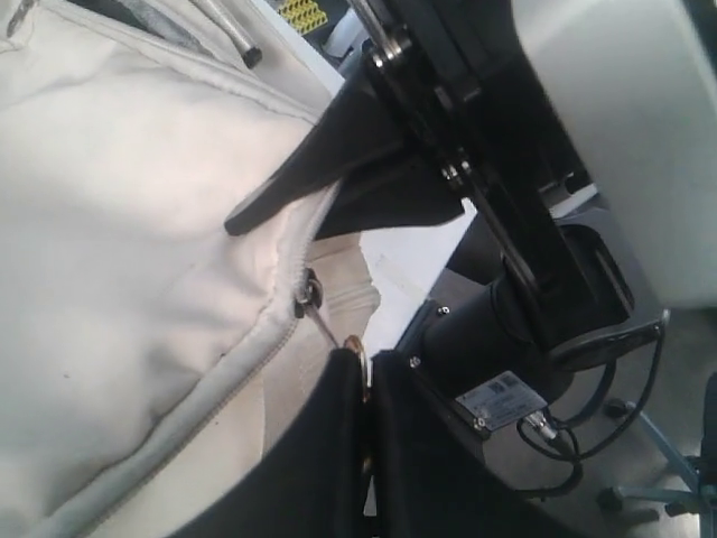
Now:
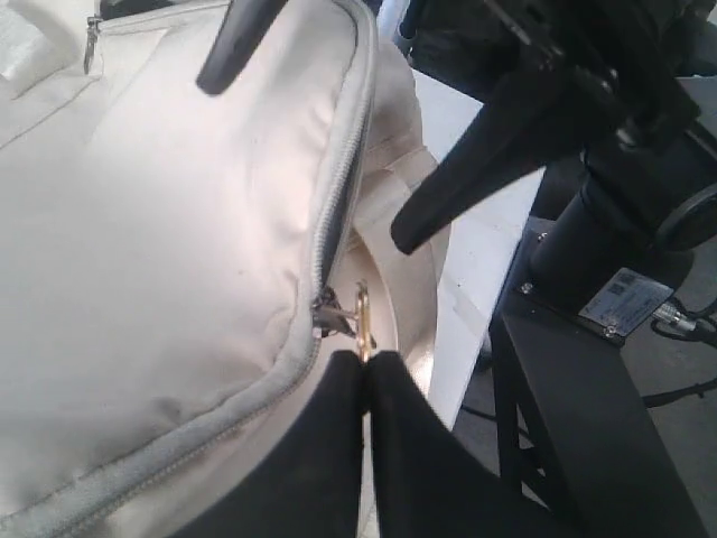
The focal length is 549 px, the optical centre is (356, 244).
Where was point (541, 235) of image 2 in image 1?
[442, 309]
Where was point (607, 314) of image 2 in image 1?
[481, 406]
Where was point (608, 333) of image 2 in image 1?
[477, 424]
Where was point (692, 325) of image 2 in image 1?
[554, 434]
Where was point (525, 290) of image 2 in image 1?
[413, 364]
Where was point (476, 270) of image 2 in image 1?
[372, 330]
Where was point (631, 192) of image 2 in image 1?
[537, 308]
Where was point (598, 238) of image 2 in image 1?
[495, 337]
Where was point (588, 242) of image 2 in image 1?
[484, 338]
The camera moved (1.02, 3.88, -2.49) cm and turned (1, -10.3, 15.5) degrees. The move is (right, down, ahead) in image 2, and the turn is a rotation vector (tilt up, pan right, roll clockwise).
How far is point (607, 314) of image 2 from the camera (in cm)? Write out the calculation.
Same point in image 1: (481, 406)
Lens distortion: small
With the camera's turn undone = (481, 406) rotated by (-1, 10.3, -15.5) degrees = (634, 372)
Disparity in y = 372 - 314 = 58 px
Pixels from centre = 372 - 244 = 128 px
Depth = (focal length * move down - pixels from centre * move ahead) / disparity = (549 * 3.88 - 128 * (-2.49)) / 58 = (2130.12 - (-318.72)) / 58 = 2448.84 / 58 = 42.2 cm
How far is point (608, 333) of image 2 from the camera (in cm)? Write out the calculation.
Same point in image 1: (477, 424)
Lens distortion: small
With the camera's turn undone = (477, 424) rotated by (-1, 10.3, -15.5) degrees = (636, 391)
Disparity in y = 391 - 333 = 58 px
Pixels from centre = 391 - 244 = 147 px
Depth = (focal length * move down - pixels from centre * move ahead) / disparity = (549 * 3.88 - 147 * (-2.49)) / 58 = (2130.12 - (-366.03)) / 58 = 2496.15 / 58 = 43.0 cm
